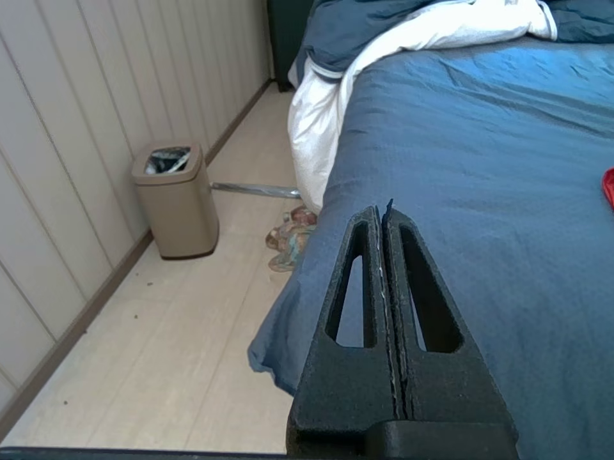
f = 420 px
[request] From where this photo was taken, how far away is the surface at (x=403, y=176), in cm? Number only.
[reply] 49.9
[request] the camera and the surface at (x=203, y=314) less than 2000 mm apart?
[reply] yep
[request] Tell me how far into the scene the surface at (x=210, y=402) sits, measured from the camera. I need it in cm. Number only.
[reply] 87.3
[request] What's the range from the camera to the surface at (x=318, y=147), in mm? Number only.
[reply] 1018
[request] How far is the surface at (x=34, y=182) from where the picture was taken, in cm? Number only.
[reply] 90.8
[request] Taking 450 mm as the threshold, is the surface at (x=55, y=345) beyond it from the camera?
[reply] yep
